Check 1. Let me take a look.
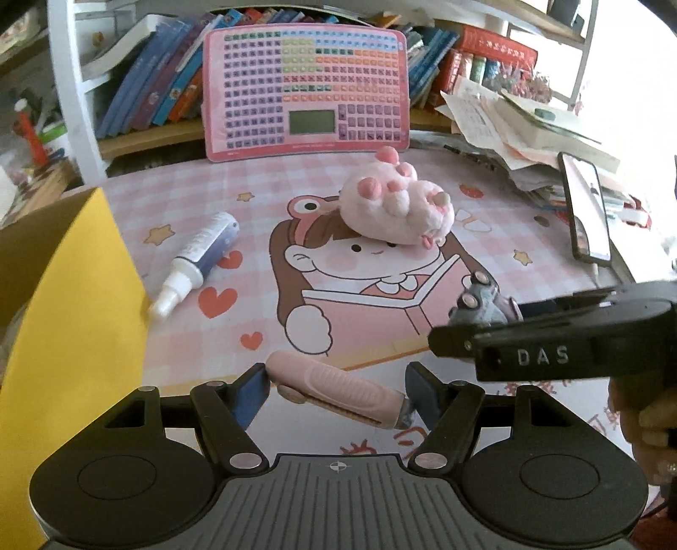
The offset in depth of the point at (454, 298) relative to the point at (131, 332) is 8 centimeters.
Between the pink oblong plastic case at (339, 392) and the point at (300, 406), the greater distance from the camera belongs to the point at (300, 406).
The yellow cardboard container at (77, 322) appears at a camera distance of 12 centimeters.
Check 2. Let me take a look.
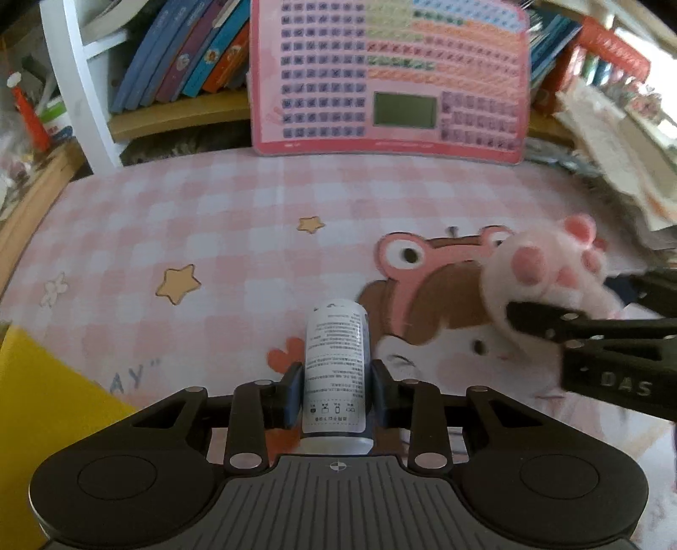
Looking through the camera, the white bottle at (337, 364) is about 13 centimeters away.
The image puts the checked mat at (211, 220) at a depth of 24 centimeters.
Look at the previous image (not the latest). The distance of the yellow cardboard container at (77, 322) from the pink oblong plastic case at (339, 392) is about 14 centimeters.
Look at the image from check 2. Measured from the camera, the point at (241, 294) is 20 centimeters away.
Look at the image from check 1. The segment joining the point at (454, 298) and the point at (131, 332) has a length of 26 centimeters.
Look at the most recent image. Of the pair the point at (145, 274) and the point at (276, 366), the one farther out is the point at (145, 274).
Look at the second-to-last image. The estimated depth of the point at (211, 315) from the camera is 24 centimeters.
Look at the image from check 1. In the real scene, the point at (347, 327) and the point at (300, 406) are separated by 7 centimeters, point to point.
